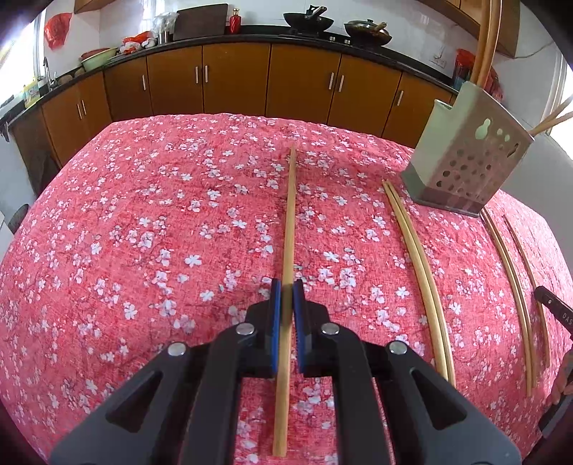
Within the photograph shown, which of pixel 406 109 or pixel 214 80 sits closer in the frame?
pixel 214 80

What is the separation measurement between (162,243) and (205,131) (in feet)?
0.585

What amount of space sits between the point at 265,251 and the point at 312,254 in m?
0.033

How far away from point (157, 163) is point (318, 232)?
184 millimetres

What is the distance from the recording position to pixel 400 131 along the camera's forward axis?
1.224 meters

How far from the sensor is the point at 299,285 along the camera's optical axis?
0.115 metres

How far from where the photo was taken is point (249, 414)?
0.084 m

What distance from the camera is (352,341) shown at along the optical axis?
2.75 inches

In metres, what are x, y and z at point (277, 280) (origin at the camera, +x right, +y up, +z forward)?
(-0.005, -0.026, 0.120)

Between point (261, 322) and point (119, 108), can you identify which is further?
point (119, 108)

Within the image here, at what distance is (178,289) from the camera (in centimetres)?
12.3

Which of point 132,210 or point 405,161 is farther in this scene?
point 405,161

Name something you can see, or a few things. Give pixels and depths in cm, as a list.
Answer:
- single chopstick (289, 222): 16.3 cm
- perforated utensil holder (465, 161): 15.8 cm
- bench (125, 214): 15.3 cm

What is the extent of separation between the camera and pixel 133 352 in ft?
0.301

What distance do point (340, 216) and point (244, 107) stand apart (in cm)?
126.4

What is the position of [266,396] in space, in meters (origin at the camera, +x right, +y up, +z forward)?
(-0.010, -0.085, 0.092)

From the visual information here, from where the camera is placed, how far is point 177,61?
86.4 centimetres

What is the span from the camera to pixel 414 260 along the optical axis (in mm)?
155
